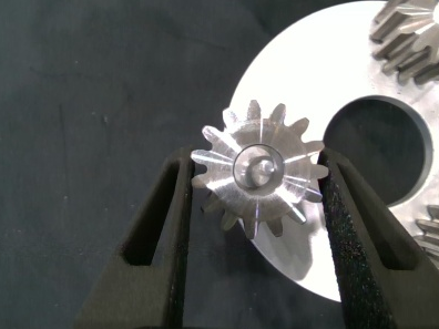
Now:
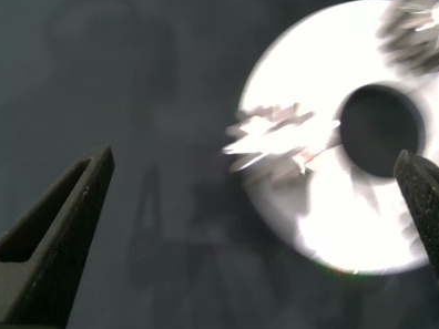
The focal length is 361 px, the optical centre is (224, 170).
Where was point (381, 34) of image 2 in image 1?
[378, 39]
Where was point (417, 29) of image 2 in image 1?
[417, 32]
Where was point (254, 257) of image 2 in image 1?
[240, 284]
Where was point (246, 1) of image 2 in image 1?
[231, 4]
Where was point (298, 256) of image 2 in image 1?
[289, 283]
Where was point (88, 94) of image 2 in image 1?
[59, 107]
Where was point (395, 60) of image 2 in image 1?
[393, 67]
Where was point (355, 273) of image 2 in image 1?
hidden
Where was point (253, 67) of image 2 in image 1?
[238, 75]
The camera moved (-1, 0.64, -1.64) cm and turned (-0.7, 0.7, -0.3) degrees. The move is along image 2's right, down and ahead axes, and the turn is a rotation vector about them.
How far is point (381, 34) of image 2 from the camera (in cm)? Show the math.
In image 1: (378, 39)
Lens distortion: small
Without the rotation = (378, 39) rotated by (0.7, -0.7, 0.3) degrees = (374, 35)
Disparity in x = 374 - 381 = -7 px, too small to triangulate
Depth by eye ~ 17.4 cm
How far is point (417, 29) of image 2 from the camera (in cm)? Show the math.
In image 1: (417, 32)
Lens distortion: small
Without the rotation = (417, 32) rotated by (0.7, -0.7, 0.3) degrees = (413, 29)
Disparity in x = 413 - 417 = -4 px, too small to triangulate
Depth by eye ~ 15.0 cm
